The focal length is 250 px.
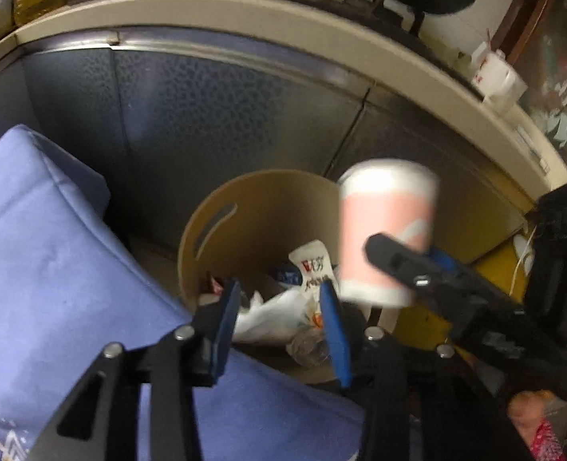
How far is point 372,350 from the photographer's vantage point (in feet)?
0.232

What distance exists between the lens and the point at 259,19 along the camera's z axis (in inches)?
6.54

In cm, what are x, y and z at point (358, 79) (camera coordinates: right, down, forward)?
(7.8, -15.6, 21.2)

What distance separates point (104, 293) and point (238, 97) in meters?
0.251

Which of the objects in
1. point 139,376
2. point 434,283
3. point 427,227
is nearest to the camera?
point 139,376

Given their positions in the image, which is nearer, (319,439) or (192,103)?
(319,439)

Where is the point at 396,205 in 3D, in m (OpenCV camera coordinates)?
(0.059, -0.013, 0.118)

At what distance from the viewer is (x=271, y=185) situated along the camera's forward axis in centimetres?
25.1

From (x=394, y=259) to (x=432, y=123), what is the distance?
20.6cm

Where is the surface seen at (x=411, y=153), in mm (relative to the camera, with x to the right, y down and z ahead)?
(155, -92, 258)

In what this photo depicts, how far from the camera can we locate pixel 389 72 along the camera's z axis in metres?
0.180

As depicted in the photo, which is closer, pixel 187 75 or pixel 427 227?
pixel 427 227

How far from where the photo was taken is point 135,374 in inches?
2.44

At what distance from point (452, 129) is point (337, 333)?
0.263m

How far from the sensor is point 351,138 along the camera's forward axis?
0.882ft

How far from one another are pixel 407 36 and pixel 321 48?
20.9 cm

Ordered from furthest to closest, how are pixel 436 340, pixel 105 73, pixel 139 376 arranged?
pixel 436 340
pixel 105 73
pixel 139 376

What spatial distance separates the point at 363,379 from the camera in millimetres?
64

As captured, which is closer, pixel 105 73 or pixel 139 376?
pixel 139 376

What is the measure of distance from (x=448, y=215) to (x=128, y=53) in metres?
0.515

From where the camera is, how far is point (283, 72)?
225 millimetres

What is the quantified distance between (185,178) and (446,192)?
16.27 inches

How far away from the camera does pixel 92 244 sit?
0.129 m
